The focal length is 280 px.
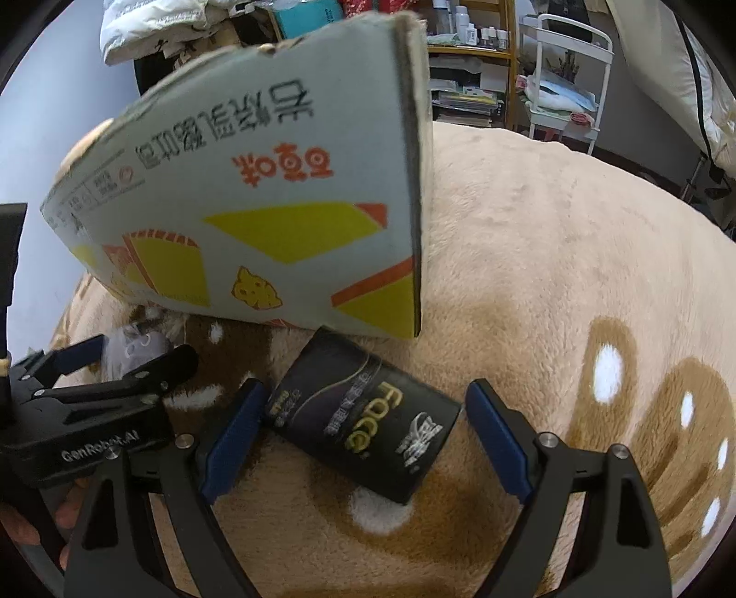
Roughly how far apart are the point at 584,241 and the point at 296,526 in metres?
0.22

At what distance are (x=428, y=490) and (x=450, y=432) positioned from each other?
0.03 m

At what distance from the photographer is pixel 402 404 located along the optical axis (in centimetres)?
9.8

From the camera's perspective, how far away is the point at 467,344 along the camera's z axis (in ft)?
0.40

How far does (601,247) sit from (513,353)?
10.4 cm

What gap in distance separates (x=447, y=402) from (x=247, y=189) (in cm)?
9.5

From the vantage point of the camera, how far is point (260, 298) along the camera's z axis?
10.9 centimetres

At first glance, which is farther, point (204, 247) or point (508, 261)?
point (508, 261)

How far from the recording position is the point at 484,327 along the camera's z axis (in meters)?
0.12

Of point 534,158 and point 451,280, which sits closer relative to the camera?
point 451,280

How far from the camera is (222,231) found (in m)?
0.08

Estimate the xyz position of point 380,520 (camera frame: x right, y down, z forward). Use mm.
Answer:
(6, 87, 90)

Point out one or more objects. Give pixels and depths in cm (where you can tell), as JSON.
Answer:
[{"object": "white cart", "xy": [570, 78]}, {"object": "bagged toy", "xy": [136, 347], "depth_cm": 12.9}]

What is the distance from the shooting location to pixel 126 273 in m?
0.12

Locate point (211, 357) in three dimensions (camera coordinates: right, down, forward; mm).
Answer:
(-86, 29, 140)

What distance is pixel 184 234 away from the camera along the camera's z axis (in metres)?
0.08

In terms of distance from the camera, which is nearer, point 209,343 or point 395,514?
point 395,514

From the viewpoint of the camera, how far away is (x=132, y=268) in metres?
0.11
